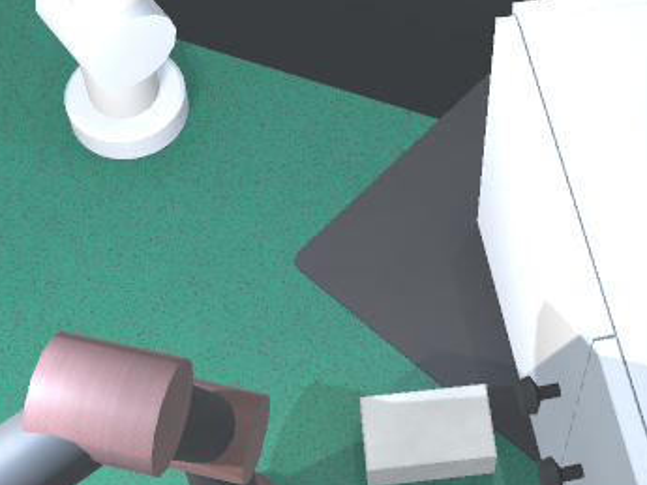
The distance from the camera to the spot at (75, 444) comes out to 28 in.
The block located at (428, 435) has a depth from the camera of 44 in.
The spot at (173, 433) appears at a camera distance of 29 in.
Looking through the camera, the spot at (462, 444) is about 44 in away.
The distance between the lens and the spot at (456, 255) is 49 in.
The actual distance between the spot at (518, 130) and the block located at (428, 435) is close to 10 in.
